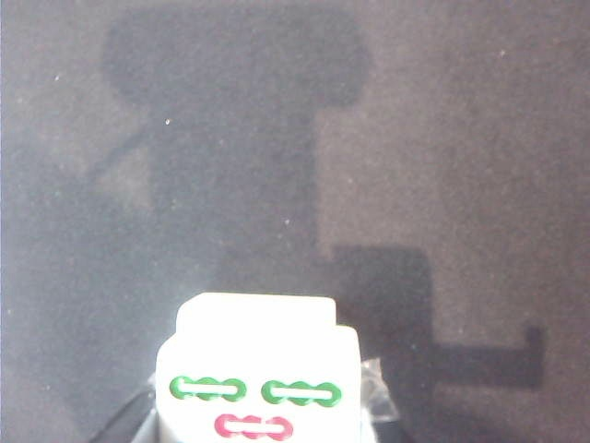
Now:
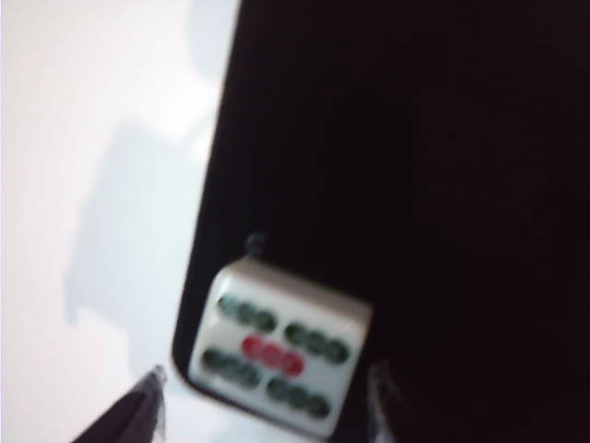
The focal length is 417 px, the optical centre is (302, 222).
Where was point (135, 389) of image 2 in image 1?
on the gripper
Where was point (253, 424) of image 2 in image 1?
out of view
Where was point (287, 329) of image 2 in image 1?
moved
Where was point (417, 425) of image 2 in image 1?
on the gripper
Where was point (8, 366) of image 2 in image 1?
out of view
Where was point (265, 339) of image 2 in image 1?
moved
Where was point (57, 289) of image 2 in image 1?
out of view
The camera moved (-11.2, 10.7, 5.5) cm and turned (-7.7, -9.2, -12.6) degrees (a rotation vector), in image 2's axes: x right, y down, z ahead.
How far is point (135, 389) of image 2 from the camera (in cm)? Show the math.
In image 1: it moves with the camera, so can't triangulate
Depth ≈ 8.7 cm
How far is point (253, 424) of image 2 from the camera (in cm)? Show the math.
In image 1: out of view, so can't triangulate
Depth ≈ 14.8 cm
